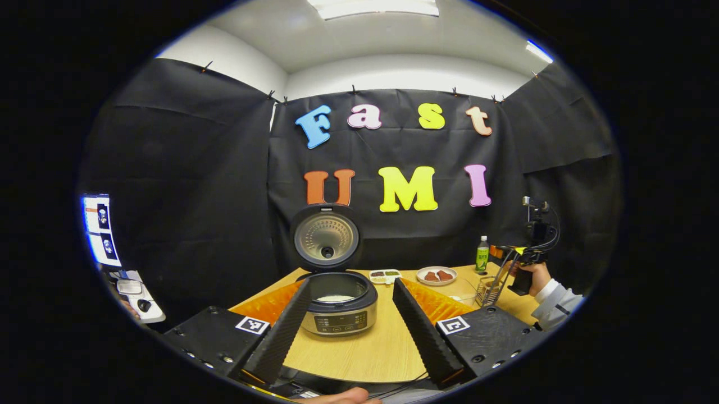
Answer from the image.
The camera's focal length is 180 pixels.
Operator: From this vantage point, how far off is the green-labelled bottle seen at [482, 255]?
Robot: 65.8 cm
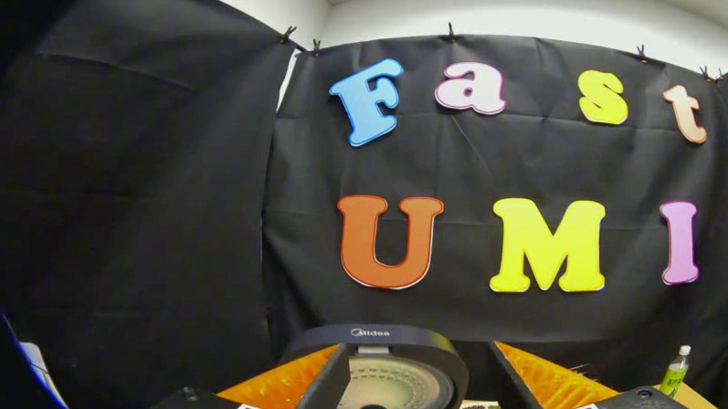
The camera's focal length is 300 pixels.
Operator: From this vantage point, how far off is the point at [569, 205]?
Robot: 63.6 cm
